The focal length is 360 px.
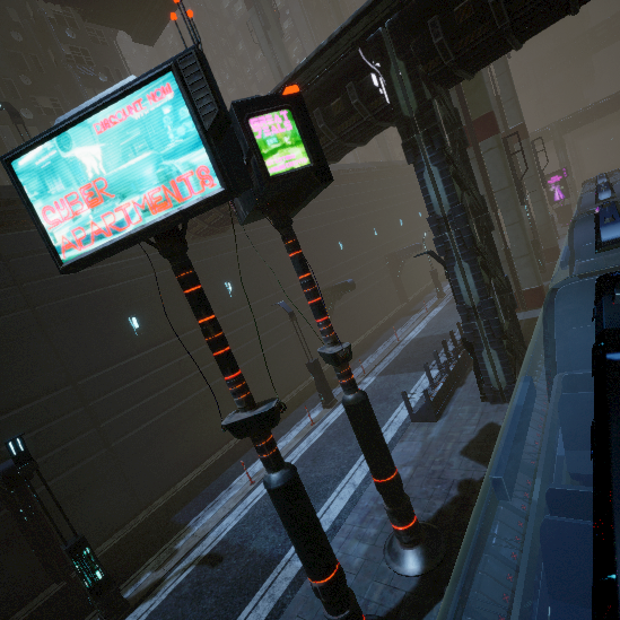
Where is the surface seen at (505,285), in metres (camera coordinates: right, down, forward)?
(7.06, -0.87, 12.90)

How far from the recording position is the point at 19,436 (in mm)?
8325

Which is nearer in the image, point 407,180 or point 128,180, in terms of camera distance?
point 128,180

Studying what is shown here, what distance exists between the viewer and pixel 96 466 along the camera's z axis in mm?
13895

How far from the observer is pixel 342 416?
15906mm

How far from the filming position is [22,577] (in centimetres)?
1183

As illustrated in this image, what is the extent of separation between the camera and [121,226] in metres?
4.59

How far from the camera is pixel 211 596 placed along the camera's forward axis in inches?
347

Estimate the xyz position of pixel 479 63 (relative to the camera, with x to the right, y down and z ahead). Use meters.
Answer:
(4.90, -7.06, 10.70)

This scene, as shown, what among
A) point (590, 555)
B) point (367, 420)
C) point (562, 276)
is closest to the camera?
point (590, 555)

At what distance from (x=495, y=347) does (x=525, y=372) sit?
1.15m

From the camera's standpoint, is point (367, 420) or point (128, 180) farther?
point (367, 420)

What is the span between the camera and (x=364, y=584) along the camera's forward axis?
7453 mm

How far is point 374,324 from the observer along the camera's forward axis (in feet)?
101

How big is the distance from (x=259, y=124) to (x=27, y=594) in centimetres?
1628

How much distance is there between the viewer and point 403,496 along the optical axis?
7526mm

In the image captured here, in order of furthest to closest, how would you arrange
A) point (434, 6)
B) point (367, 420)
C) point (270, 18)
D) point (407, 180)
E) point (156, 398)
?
point (407, 180) → point (270, 18) → point (156, 398) → point (434, 6) → point (367, 420)

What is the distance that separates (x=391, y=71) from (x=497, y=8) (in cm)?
288

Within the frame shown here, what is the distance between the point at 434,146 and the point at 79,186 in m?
9.43

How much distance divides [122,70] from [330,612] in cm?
3920

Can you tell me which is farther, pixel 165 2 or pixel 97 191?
pixel 165 2

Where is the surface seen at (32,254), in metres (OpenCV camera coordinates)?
(-10.62, -2.08, 14.29)

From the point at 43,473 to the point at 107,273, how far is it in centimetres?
802
